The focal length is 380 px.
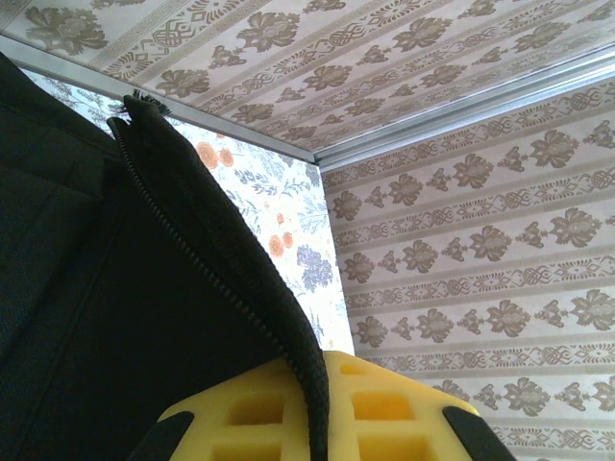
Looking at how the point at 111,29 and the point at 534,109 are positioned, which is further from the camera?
the point at 534,109

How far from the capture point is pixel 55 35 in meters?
0.35

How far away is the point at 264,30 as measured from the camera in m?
0.40

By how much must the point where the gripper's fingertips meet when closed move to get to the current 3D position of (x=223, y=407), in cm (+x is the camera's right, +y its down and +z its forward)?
(-1.7, -0.3, -2.7)

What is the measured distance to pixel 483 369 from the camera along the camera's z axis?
0.70 meters

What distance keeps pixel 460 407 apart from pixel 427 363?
756 millimetres

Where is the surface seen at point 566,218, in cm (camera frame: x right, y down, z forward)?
(43.9, -2.2, 63.7)

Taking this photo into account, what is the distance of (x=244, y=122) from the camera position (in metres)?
0.62

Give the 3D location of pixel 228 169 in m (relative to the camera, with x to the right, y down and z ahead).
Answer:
(-0.120, -0.090, 0.546)

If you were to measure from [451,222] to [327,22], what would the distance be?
18.22 inches

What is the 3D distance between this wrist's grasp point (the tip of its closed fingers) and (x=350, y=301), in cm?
75.7

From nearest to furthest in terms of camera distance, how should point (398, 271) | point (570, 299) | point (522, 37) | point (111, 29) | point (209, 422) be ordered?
point (209, 422) < point (111, 29) < point (522, 37) < point (570, 299) < point (398, 271)

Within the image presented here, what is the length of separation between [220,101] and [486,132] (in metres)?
0.49

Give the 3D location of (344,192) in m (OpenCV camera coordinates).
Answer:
(0.076, -0.087, 0.848)

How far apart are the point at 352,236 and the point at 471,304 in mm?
280

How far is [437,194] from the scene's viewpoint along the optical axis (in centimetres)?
74.4

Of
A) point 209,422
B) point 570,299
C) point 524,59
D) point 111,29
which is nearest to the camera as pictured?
point 209,422

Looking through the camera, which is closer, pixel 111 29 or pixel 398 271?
pixel 111 29

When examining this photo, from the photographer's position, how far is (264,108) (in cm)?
58.4

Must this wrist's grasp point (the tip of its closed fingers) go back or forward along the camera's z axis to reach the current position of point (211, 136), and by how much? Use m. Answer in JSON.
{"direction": "forward", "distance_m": 0.436}

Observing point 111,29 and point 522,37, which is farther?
point 522,37

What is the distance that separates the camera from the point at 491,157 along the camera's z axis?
0.69m

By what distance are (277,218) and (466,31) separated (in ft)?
1.25

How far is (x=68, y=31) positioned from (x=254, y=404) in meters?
0.42

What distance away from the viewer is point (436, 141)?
0.75 meters

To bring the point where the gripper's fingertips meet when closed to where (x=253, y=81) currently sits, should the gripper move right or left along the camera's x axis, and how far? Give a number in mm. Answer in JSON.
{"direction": "left", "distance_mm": 79}

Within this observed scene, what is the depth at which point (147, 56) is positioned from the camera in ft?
1.34
